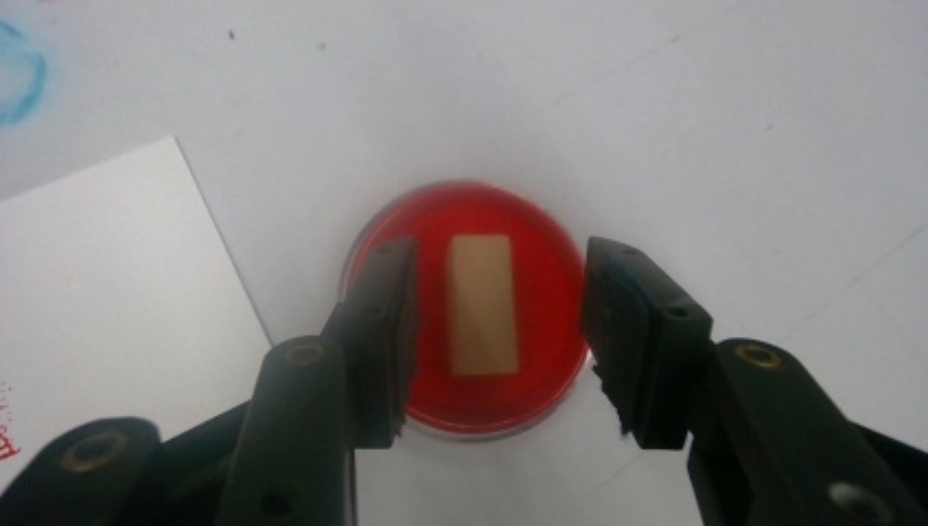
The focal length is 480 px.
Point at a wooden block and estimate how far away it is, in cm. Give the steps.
Position in the image: (482, 305)
Edge pixels: (479, 234), (484, 372)
Apparent size = sqrt((484 - 479)^2 + (372 - 234)^2) = 138 px
Physical size ≈ 3.5 cm
Depth = focal length * physical size / apparent size = 480 * 3.5 / 138 = 12.2 cm
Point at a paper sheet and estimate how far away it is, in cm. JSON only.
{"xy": [134, 340], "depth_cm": 13.9}
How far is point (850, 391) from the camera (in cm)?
17.2
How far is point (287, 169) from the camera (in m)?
0.16
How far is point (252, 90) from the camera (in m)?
0.16
